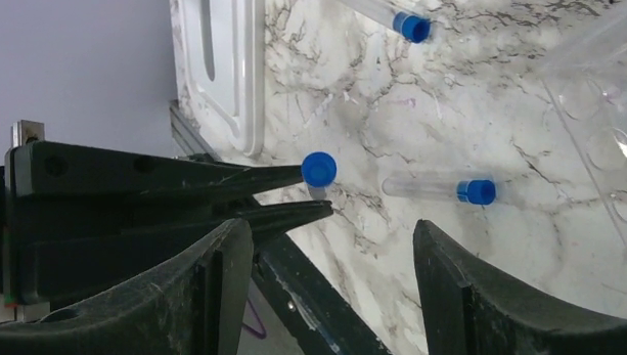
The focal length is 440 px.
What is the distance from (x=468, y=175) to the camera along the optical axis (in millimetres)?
232

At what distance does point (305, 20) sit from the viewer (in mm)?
346

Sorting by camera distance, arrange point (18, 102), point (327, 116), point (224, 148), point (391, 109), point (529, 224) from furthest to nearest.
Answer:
point (18, 102) → point (224, 148) → point (327, 116) → point (391, 109) → point (529, 224)

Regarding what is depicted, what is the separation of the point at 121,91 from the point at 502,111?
0.690 meters

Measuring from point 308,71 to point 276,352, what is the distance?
379mm

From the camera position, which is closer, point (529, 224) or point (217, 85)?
point (529, 224)

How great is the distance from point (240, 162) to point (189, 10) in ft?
0.624

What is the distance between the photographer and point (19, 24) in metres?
0.650

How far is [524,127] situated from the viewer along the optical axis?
19.7 cm

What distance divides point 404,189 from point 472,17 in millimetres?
109

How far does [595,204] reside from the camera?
17.4 cm

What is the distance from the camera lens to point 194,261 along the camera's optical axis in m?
0.105

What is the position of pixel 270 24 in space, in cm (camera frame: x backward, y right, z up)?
(-39.9, -3.8, 13.8)

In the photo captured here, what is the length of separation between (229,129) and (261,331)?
282 mm

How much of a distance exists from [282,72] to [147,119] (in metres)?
0.475

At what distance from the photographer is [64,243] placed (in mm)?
171

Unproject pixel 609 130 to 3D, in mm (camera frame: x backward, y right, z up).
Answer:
(-163, 115, 18)

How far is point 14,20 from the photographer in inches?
25.42

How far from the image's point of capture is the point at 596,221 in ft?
0.575

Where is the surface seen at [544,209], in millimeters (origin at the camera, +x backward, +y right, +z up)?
(-196, 106, -15)

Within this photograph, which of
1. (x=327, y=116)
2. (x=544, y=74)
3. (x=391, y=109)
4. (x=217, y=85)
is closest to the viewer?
(x=544, y=74)

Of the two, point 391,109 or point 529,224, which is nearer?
point 529,224

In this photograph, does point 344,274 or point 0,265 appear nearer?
point 0,265
